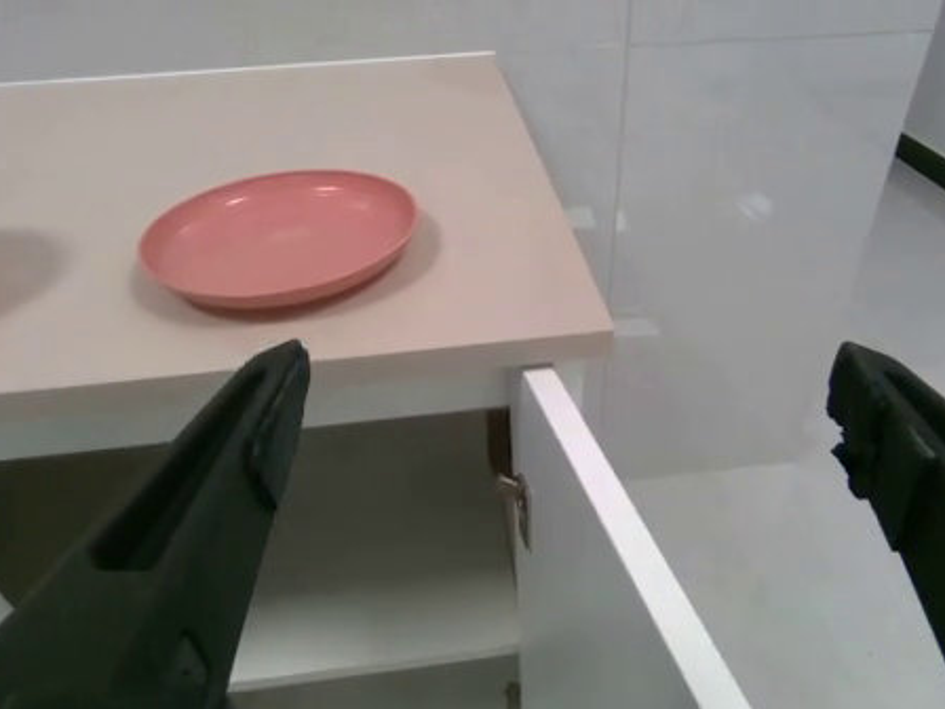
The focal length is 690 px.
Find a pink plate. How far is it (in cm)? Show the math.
Position in the image: (268, 243)
Edges: (142, 259), (416, 220)
Span in the image = √((416 − 142)² + (259 − 220)²) = 277 px
Actual span ≈ 16.6 cm
Distance = focal length × actual span ÷ span in the image = 690 × 16.6 ÷ 277 = 41.4 cm
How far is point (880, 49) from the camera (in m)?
0.883
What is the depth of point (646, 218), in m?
1.007
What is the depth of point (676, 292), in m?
1.095
